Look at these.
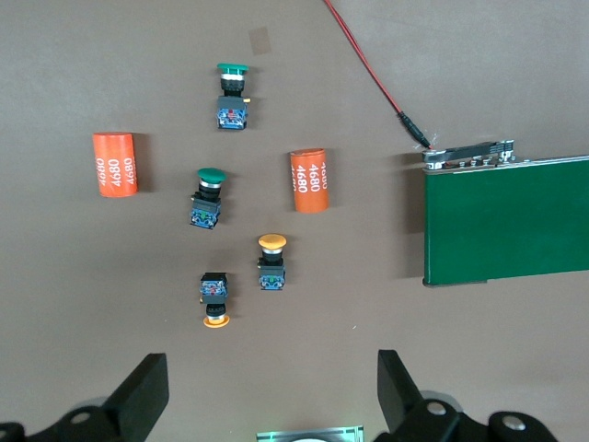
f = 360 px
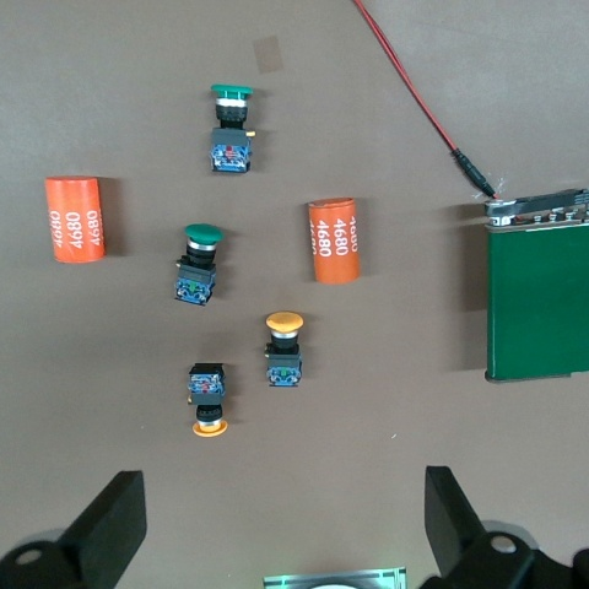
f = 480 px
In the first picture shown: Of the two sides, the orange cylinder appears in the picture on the left.
